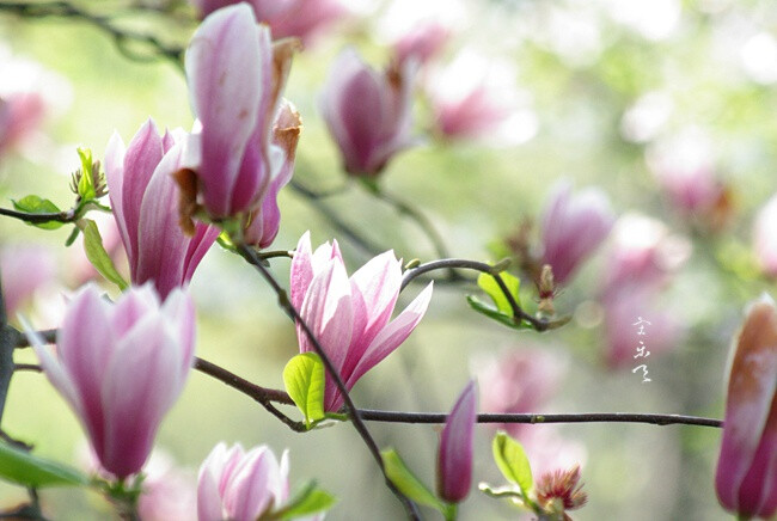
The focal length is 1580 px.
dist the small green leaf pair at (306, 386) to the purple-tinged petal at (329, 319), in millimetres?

Roughly 36 mm.

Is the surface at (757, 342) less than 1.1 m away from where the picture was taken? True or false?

True.

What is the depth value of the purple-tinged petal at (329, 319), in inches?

Roughly 31.1 in.

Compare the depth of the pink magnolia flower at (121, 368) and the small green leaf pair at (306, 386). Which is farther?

The small green leaf pair.

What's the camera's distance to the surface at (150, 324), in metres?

Roughly 0.656 m.

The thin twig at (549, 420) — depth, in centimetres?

Roughly 76.8 cm.

